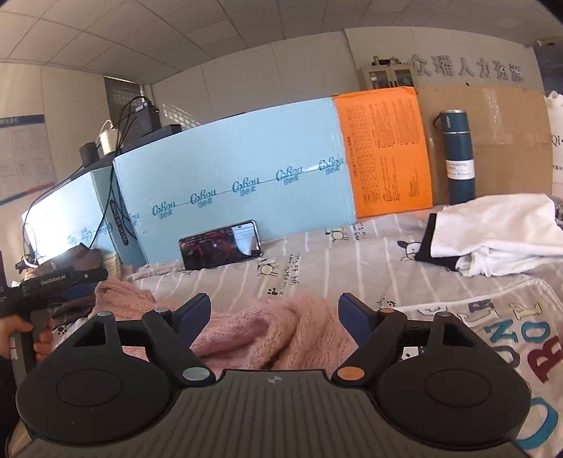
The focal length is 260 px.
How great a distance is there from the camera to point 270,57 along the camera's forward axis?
135.59 inches

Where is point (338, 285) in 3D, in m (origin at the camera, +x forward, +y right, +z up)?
(0.339, 0.088, -0.067)

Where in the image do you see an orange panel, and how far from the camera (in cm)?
[383,148], 52.0 cm

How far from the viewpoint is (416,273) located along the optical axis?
31.0 cm

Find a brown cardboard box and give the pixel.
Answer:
[499, 141]

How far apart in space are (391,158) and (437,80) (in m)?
4.264

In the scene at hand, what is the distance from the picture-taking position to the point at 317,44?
328.1 cm

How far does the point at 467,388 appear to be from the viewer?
0.041 metres

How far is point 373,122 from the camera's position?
1.658 feet

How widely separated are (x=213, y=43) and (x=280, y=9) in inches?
44.28

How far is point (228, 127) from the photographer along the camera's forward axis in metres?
0.465

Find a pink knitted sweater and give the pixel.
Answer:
(267, 331)

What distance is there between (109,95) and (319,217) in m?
3.720

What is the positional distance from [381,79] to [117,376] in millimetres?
4074

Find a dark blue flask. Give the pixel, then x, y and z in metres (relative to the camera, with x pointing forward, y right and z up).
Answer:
(457, 155), at (0.416, 0.374, 0.161)

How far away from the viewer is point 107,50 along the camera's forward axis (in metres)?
2.008

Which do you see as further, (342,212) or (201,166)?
(342,212)

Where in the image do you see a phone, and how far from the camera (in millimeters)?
(220, 243), 512 millimeters

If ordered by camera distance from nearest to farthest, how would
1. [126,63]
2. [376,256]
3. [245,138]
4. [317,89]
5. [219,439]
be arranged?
[219,439] < [376,256] < [245,138] < [126,63] < [317,89]

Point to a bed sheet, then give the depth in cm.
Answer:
(316, 267), 38.3 cm

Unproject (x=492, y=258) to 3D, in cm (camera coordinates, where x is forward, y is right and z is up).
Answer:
(25.0, 28.5, -3.1)

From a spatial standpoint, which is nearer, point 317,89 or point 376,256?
point 376,256

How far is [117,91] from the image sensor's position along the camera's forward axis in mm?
2894
